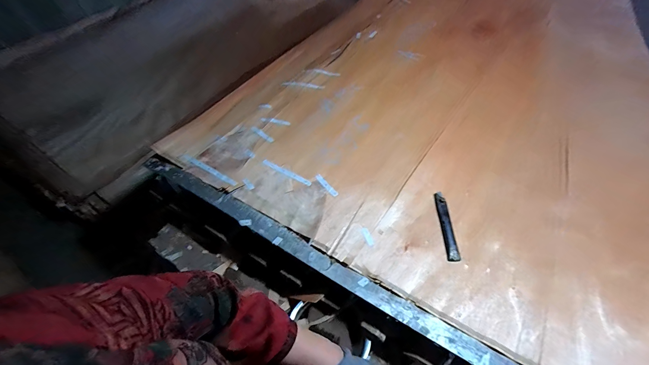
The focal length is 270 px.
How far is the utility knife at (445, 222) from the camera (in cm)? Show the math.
Edge pixels: (439, 191), (454, 262)
Actual size across the view ≈ 16.1 cm
Size in pixels = sqrt((454 - 439)^2 + (262 - 191)^2) = 73 px
Distance = focal length * actual size / size in pixels = 270 * 16.1 / 73 = 59.5 cm
